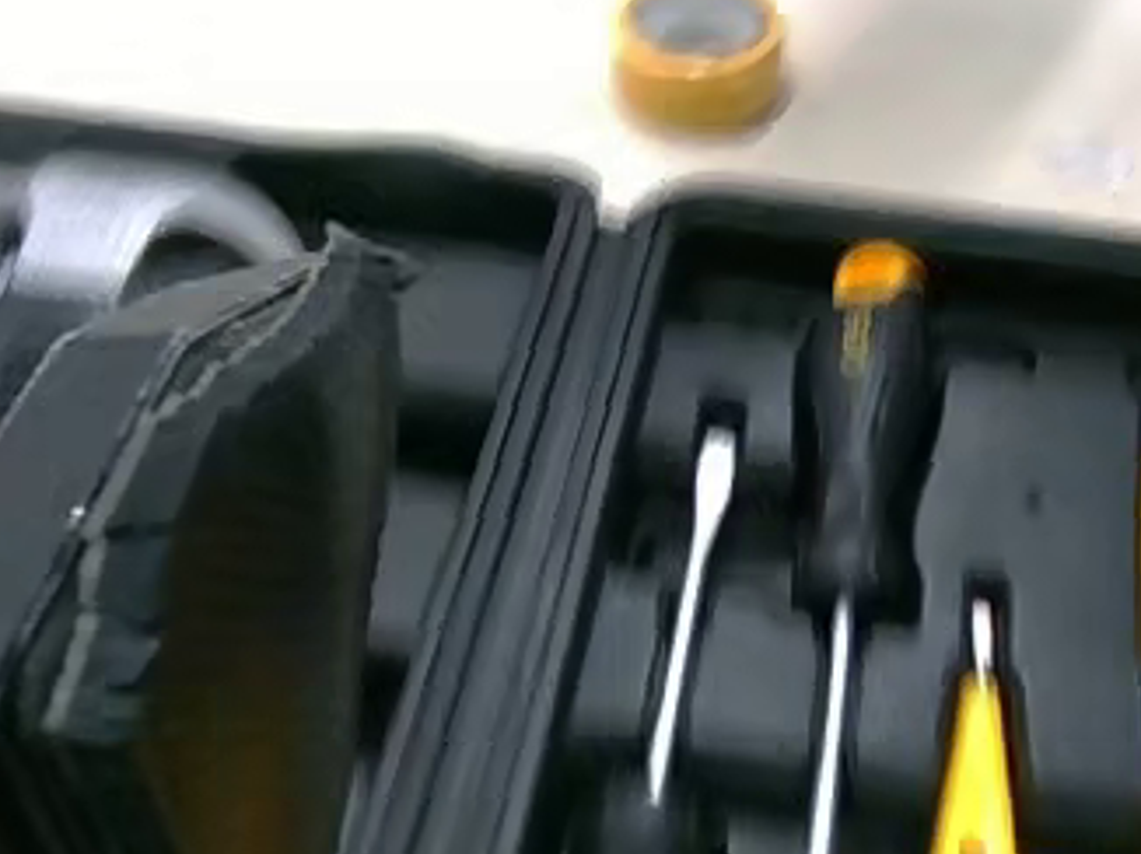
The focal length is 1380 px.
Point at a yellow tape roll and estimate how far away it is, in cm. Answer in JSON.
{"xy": [694, 36], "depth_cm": 39.3}
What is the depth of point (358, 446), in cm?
8.4
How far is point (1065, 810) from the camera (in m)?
0.226
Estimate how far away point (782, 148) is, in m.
0.376
